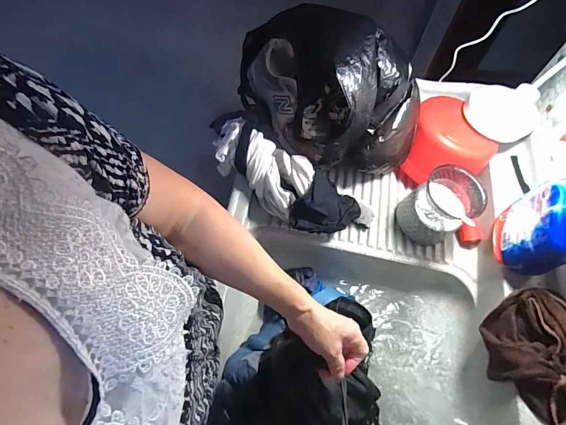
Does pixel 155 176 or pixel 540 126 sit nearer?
pixel 155 176

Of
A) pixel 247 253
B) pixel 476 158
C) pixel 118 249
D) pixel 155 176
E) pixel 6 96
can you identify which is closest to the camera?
pixel 6 96

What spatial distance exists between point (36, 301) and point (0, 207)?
0.049m

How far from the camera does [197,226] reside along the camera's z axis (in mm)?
378

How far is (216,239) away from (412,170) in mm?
454

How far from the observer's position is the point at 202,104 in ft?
7.448

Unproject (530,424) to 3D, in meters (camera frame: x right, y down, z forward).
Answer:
(0.342, 0.293, 0.484)

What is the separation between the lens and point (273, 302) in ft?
1.485

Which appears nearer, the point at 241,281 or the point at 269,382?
the point at 241,281

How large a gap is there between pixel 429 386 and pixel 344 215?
14.35 inches

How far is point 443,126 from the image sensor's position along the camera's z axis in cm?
64.6

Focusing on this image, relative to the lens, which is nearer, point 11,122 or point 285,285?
point 11,122

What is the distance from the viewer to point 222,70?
224.7cm

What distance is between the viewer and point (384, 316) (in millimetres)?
692

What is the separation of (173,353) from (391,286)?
558 millimetres

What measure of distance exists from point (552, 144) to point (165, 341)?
73.5 cm

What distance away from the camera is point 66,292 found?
186 mm

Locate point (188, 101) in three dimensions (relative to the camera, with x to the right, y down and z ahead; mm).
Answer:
(-628, -737, 2303)

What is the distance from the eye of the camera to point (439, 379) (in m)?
0.655

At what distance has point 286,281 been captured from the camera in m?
0.447

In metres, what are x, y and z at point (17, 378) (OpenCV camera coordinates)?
(-0.127, 0.079, 0.166)

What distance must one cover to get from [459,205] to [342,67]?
34.1 centimetres

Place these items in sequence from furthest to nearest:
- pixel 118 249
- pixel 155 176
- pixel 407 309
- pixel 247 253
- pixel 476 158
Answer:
1. pixel 407 309
2. pixel 476 158
3. pixel 247 253
4. pixel 155 176
5. pixel 118 249
